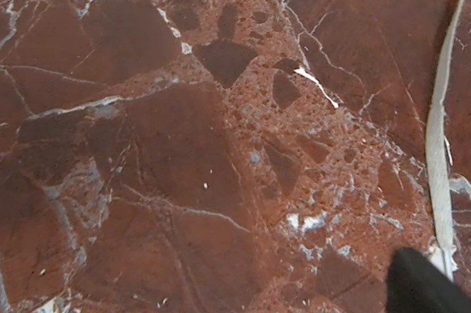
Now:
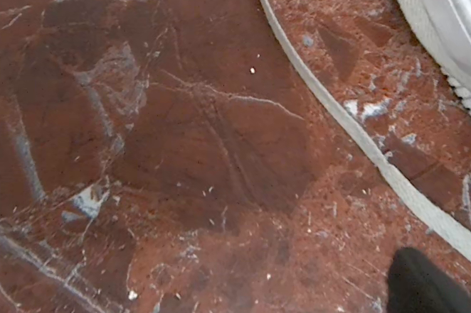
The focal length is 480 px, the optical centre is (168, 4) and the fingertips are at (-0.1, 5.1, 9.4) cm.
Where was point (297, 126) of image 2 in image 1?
[244, 239]
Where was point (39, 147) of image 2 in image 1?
[7, 260]
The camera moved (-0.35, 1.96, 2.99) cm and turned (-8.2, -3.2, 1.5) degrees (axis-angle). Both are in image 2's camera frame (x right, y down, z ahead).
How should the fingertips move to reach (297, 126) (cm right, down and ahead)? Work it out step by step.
Same point in image 1: (244, 239)
Lens distortion: small, but non-square pixels can throw off triangulation
Depth ≈ 19.0 cm
Right of the camera ≈ 5.1 cm
Down from the camera ≈ 4.5 cm
Offset = (right, down, depth) - fingertips = (5.1, 4.5, 19.0) - (-0.1, 5.1, 9.4) = (5.2, -0.6, 9.6) cm
Between the fingers? no
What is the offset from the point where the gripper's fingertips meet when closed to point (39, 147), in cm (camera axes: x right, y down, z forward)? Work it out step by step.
Same point in image 1: (7, 260)
Lens distortion: small, but non-square pixels can throw off triangulation
Depth ≈ 17.7 cm
Right of the camera ≈ -4.8 cm
Down from the camera ≈ 4.9 cm
Offset = (right, down, depth) - fingertips = (-4.8, 4.9, 17.7) - (-0.1, 5.1, 9.4) = (-4.7, -0.2, 8.3) cm
Between the fingers? no
